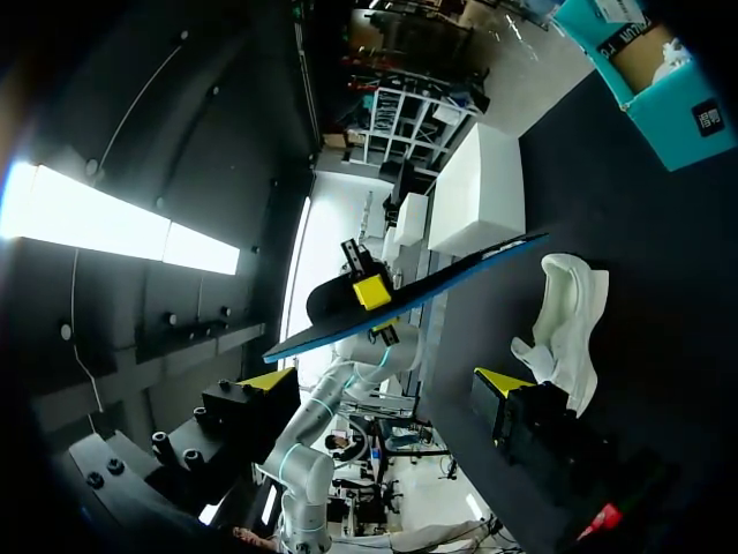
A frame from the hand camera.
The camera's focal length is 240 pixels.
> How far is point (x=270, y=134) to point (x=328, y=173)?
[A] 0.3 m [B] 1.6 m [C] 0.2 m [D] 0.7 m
[B]
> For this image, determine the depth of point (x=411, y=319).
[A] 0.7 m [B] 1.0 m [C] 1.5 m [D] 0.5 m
[C]
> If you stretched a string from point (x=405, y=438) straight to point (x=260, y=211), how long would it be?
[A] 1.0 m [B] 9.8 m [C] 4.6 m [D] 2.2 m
[C]
